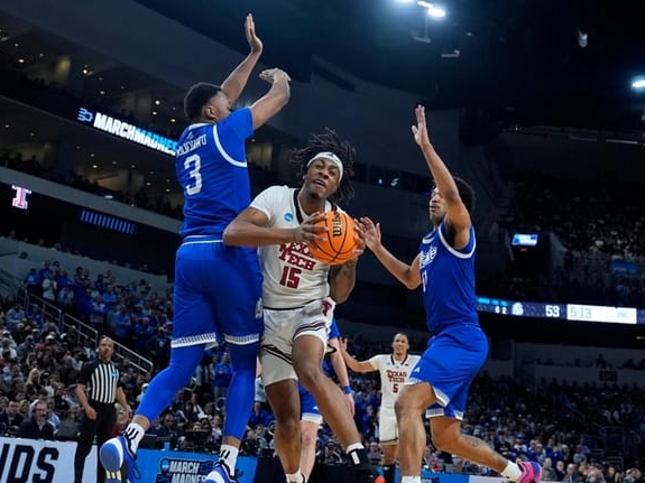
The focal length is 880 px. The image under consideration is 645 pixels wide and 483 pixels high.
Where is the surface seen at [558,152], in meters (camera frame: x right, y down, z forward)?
(13.43, -5.06, 50.85)

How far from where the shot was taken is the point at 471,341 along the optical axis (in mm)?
7195

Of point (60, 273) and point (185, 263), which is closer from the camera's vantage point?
point (185, 263)

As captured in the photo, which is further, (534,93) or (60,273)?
(534,93)

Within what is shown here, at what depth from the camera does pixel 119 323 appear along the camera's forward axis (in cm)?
2517

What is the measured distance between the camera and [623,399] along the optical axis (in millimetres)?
38946

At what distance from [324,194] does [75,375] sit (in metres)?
13.4

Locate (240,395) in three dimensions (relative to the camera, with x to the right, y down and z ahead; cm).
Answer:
(-53, 99, 567)

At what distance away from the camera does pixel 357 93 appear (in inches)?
1724

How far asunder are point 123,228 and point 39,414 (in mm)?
22473

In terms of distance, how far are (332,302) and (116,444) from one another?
2.32 meters

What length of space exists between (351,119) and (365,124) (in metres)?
0.87

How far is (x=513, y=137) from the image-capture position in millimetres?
49722

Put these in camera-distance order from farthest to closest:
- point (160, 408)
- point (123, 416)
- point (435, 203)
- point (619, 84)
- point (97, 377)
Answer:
point (619, 84) > point (123, 416) > point (97, 377) > point (435, 203) > point (160, 408)

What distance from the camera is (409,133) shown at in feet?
146

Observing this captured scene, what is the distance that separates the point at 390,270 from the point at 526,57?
98.9 feet

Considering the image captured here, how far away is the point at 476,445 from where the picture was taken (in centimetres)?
739

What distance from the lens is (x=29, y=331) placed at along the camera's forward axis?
2001 centimetres

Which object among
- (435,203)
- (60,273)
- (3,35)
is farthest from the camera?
(3,35)

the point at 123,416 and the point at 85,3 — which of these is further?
the point at 85,3

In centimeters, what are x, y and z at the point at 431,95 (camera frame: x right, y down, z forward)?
(559, -751, 4558)

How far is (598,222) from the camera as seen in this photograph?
49303mm

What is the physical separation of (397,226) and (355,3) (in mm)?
11983
